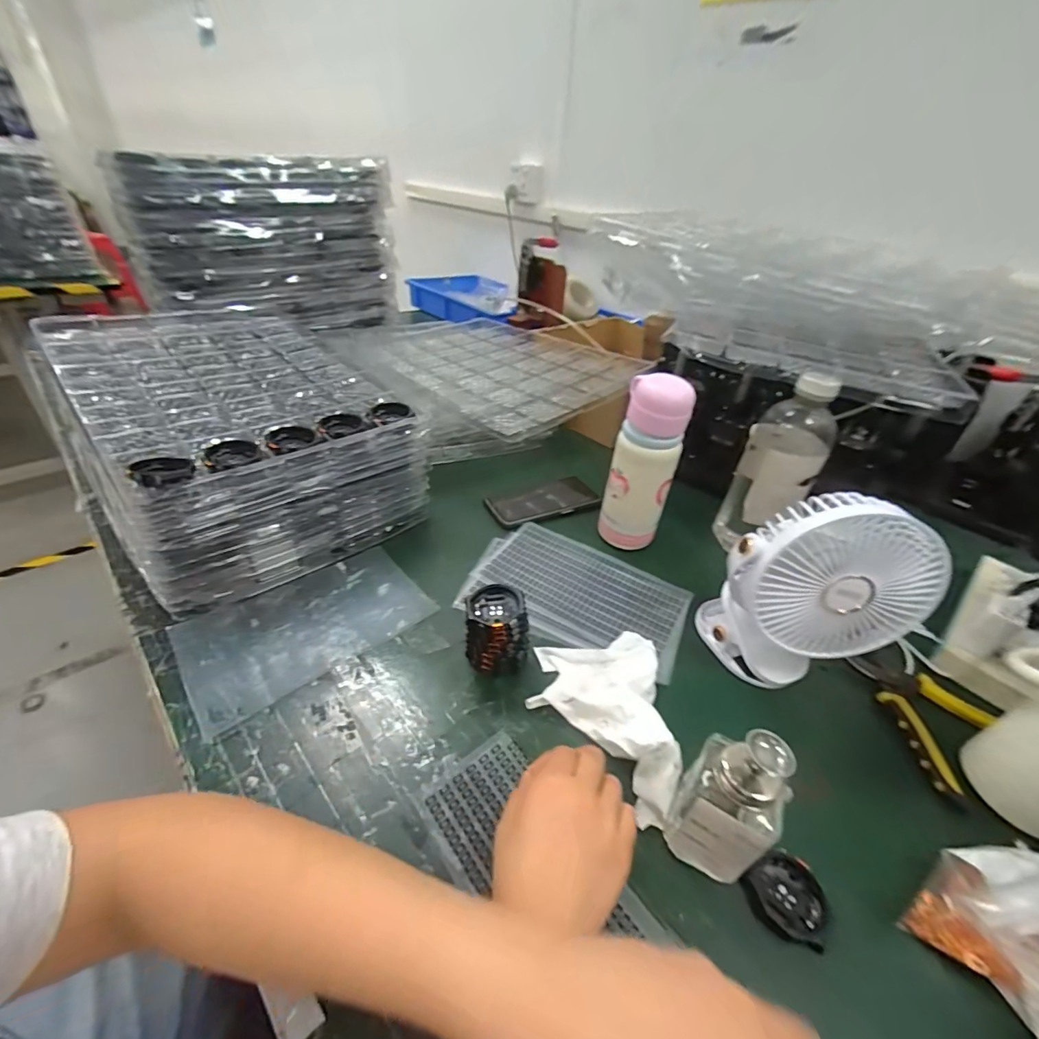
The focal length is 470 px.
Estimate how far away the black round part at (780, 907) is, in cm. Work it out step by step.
Edge pixels: (748, 869), (823, 952)
Real size ≈ 7.7 cm
Apparent size = √((823 − 748)² + (952 − 869)²) = 112 px
Distance from the camera = focal length × real size / apparent size = 470 × 7.7 / 112 = 32.3 cm
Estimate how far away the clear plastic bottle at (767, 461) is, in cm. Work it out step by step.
Edge pixels: (818, 372), (728, 552)
Real size ≈ 24.8 cm
Apparent size = √((818 − 728)² + (552 − 372)²) = 201 px
Distance from the camera = focal length × real size / apparent size = 470 × 24.8 / 201 = 58.0 cm
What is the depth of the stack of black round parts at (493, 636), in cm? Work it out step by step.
Edge pixels: (496, 584), (496, 676)
Real size ≈ 8.7 cm
Apparent size = 676 − 584 = 92 px
Distance from the camera = focal length × real size / apparent size = 470 × 8.7 / 92 = 44.4 cm
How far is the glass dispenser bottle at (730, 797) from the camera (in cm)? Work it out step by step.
Edge pixels: (775, 734), (697, 871)
Real size ≈ 10.5 cm
Apparent size = √((775 − 697)² + (871 − 734)²) = 158 px
Distance from the camera = focal length × real size / apparent size = 470 × 10.5 / 158 = 31.2 cm
